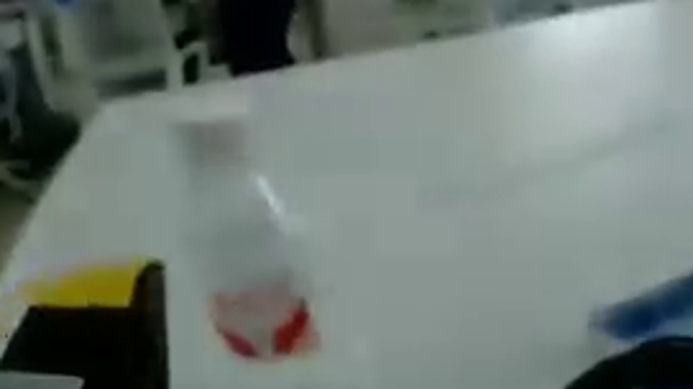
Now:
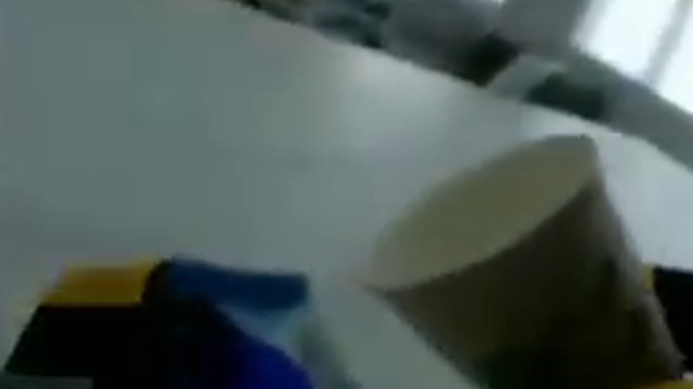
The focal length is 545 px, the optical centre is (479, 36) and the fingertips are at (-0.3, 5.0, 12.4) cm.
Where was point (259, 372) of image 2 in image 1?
out of view
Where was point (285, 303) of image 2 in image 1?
out of view
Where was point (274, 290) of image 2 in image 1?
out of view
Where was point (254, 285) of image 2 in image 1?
[687, 292]
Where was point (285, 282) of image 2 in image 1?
out of view
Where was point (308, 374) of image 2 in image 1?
out of view
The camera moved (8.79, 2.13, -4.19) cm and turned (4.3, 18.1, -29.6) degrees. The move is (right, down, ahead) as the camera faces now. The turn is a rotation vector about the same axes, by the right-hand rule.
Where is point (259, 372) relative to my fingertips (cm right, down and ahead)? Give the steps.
Match in image 1: out of view, so can't triangulate
Estimated depth ≈ 24.1 cm
Right of the camera ≈ -12.2 cm
Down from the camera ≈ 18.6 cm
From the fingertips = (right, down, depth) - fingertips = (-12.2, 18.6, 24.1) - (-0.3, 5.0, 12.4) = (-11.9, 13.6, 11.7) cm
If I closed now, would that point be between the fingertips? no
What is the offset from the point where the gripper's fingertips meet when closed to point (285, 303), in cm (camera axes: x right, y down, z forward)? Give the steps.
Match in image 1: out of view, so can't triangulate
Estimated depth ≈ 31.7 cm
Right of the camera ≈ -13.0 cm
Down from the camera ≈ 17.9 cm
From the fingertips = (right, down, depth) - fingertips = (-13.0, 17.9, 31.7) - (-0.3, 5.0, 12.4) = (-12.7, 12.9, 19.3) cm
If I closed now, would that point be between the fingertips? no
